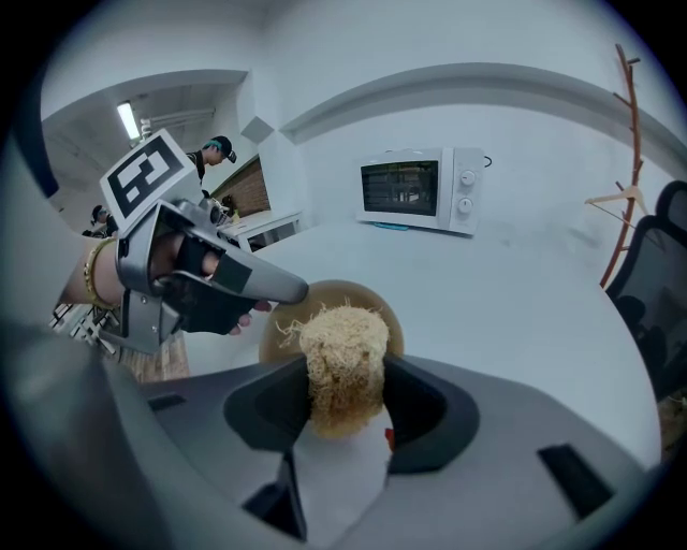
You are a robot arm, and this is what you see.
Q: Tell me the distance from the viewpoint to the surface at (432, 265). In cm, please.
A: 31 cm
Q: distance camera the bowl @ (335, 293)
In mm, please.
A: 148 mm
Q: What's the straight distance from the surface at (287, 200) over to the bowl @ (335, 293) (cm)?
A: 150 cm
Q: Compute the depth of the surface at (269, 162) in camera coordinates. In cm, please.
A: 127 cm
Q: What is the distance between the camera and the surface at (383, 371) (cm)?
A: 9 cm
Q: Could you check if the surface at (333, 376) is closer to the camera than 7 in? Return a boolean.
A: true
